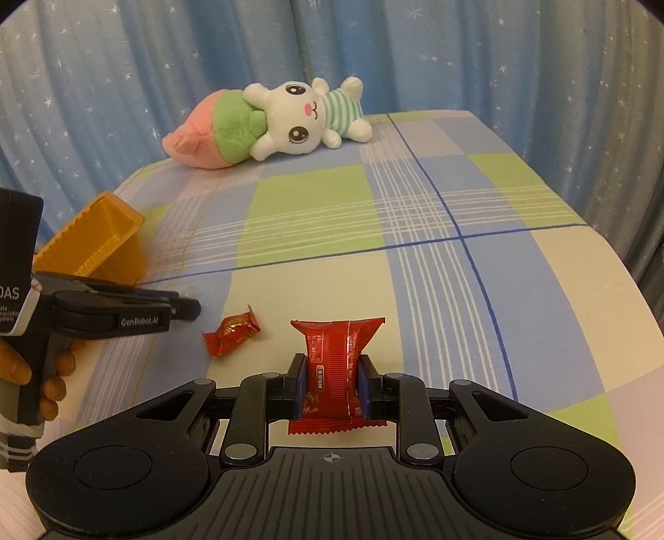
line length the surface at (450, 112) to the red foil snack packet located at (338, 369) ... 23.1 in.
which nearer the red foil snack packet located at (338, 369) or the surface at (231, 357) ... The red foil snack packet located at (338, 369).
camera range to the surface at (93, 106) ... 20.8 in.
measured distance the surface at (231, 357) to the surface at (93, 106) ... 32.2 in.
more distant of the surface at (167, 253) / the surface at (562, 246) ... The surface at (167, 253).
